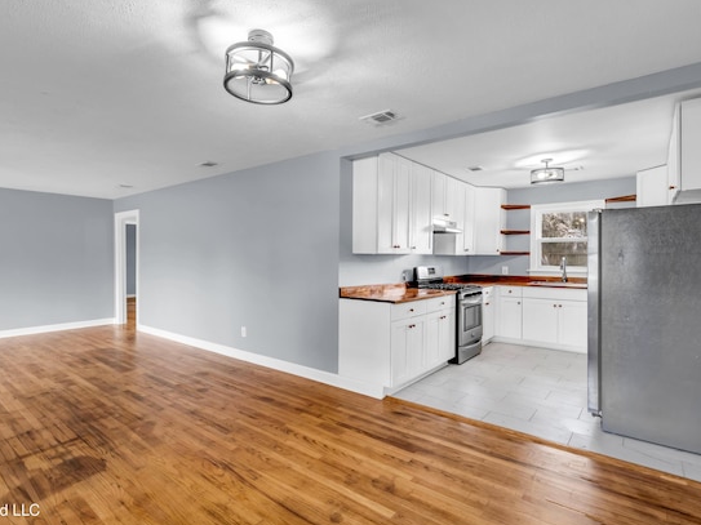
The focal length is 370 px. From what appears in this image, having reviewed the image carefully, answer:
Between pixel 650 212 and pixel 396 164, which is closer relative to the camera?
pixel 650 212

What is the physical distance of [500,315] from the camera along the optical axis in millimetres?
5878

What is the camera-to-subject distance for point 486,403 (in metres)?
3.50

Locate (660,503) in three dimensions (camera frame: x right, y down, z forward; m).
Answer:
(1.73, 1.35, 2.14)

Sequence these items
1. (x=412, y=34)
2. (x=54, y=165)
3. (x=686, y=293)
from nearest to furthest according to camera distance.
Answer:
(x=412, y=34) → (x=686, y=293) → (x=54, y=165)

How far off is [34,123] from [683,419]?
222 inches

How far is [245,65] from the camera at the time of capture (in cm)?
189

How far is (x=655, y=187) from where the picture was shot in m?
4.63

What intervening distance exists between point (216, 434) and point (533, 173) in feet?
14.6

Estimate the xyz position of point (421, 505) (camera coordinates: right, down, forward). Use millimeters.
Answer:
(389, 1339, 2072)

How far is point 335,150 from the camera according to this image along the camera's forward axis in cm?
401

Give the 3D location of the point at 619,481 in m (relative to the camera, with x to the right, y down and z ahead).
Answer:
(1.64, 1.35, 2.34)

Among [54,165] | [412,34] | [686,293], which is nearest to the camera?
[412,34]

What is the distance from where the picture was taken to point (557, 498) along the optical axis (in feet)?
7.07

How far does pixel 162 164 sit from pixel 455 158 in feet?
11.9

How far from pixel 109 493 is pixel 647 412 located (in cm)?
366

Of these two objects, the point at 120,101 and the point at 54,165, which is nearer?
the point at 120,101

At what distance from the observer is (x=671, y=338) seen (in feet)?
8.93

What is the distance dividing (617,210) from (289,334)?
3.37 m

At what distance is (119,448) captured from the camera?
2614mm

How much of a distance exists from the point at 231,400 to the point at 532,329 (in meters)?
4.35

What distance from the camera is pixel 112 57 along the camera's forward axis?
6.98 feet
